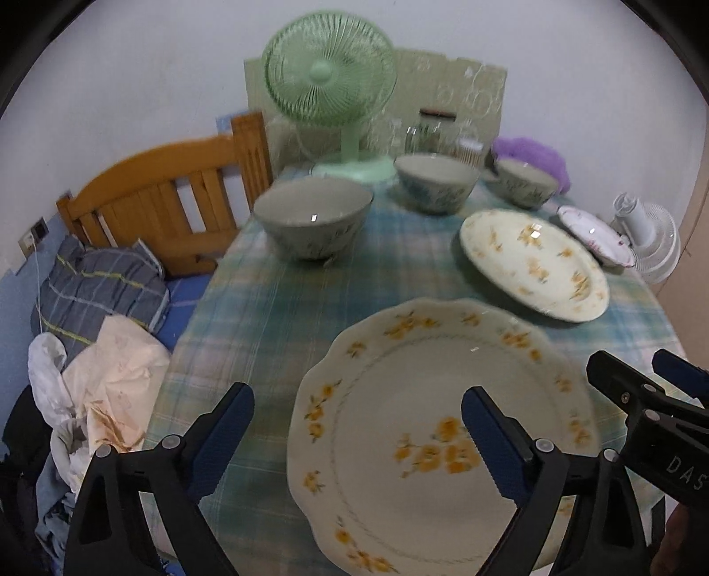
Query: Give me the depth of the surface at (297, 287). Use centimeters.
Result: About 27.2 cm from the camera.
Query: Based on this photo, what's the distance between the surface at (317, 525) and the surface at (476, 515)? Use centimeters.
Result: ~9.9 cm
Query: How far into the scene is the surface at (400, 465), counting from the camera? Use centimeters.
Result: The camera is 15.2 cm from the surface at (400, 465).
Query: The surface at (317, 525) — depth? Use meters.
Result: The surface at (317, 525) sits about 0.107 m away.
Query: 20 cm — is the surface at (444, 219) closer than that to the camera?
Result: no
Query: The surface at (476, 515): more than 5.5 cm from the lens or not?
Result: yes
